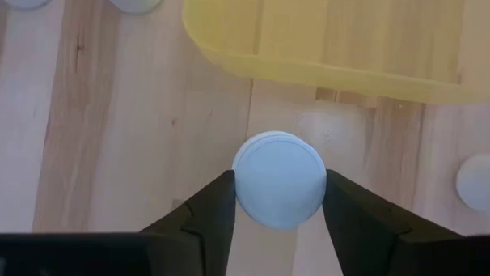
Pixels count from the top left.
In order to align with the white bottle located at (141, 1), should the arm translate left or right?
Looks like left.
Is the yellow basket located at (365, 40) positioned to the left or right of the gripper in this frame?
My answer: right.
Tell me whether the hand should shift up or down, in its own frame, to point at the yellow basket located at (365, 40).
Go up.
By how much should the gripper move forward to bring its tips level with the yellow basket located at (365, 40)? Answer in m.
0.098 m from the fingertips.
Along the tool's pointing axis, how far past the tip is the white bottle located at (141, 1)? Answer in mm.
Roughly 95 mm ahead of the tips.
